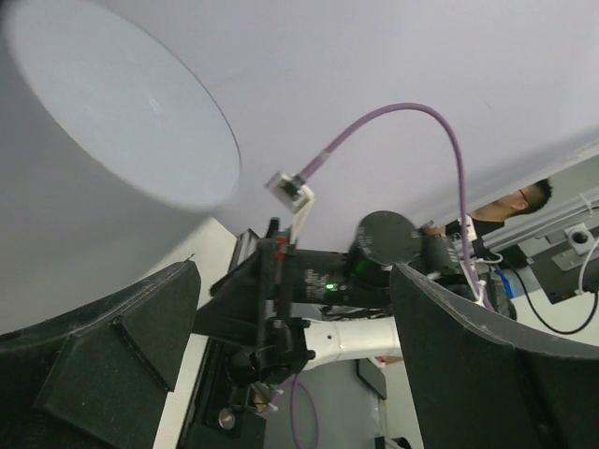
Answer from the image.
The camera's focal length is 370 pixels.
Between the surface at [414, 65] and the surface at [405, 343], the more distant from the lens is the surface at [414, 65].
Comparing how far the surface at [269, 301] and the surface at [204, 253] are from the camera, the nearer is the surface at [269, 301].
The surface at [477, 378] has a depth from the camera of 0.071 meters.
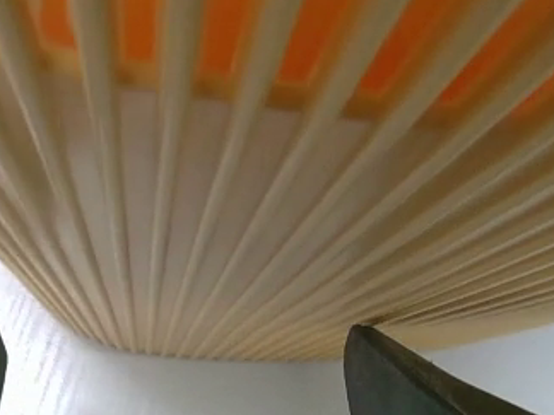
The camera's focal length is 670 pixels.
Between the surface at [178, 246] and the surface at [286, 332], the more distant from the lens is the surface at [286, 332].
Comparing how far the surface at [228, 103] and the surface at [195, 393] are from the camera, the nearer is the surface at [228, 103].
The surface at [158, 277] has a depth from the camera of 0.138 meters.
